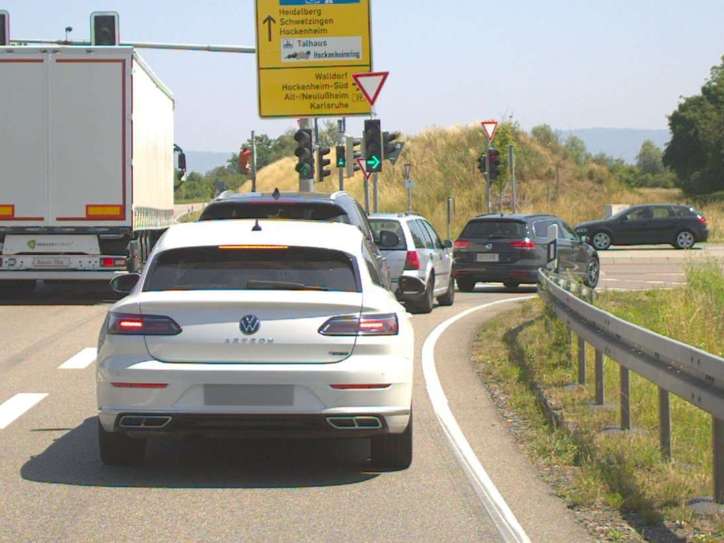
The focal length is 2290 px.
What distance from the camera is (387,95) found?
4970 centimetres

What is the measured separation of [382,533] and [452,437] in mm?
4405

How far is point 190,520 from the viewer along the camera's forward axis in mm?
11059

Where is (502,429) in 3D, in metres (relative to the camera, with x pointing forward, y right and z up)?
(15.74, 0.96, -1.08)

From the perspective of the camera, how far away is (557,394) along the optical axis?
757 inches

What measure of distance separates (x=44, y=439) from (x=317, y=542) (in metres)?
4.69

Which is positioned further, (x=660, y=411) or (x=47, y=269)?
(x=47, y=269)

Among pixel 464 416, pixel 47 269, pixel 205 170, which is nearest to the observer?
pixel 464 416

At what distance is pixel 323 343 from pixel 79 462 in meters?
2.00

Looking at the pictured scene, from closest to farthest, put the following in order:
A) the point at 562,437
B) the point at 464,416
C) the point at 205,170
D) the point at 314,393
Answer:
the point at 314,393
the point at 562,437
the point at 464,416
the point at 205,170

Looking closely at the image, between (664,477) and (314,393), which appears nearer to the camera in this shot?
(314,393)

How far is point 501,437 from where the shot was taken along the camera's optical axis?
15151mm

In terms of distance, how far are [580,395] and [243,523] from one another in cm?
823

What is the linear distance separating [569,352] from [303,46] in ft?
94.5

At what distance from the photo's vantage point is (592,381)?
20.3 meters

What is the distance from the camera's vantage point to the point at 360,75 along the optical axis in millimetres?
52122

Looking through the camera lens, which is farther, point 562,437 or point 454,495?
point 562,437

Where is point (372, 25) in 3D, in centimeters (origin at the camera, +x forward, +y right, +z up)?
(5210, 24, 558)

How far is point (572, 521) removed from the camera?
36.7ft

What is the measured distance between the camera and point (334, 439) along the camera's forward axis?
12.5 m

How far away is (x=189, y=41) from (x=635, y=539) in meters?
42.2

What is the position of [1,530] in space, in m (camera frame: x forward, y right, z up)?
(10.72, -1.70, -1.21)

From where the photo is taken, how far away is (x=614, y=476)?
12642 mm
